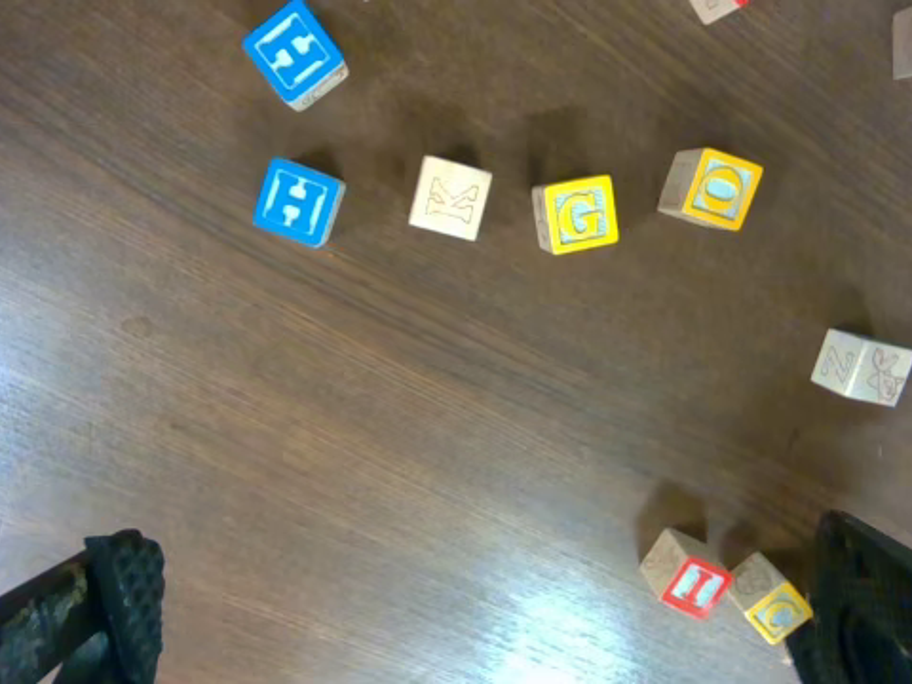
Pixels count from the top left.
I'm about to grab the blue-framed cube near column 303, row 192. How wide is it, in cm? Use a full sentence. In reality, the blue-framed cube near column 303, row 192 is 3.1 centimeters wide.
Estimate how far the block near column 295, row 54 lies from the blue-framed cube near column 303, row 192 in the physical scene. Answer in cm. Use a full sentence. Going straight from the blue-framed cube near column 303, row 192 to the block near column 295, row 54 covers 5.5 centimeters.
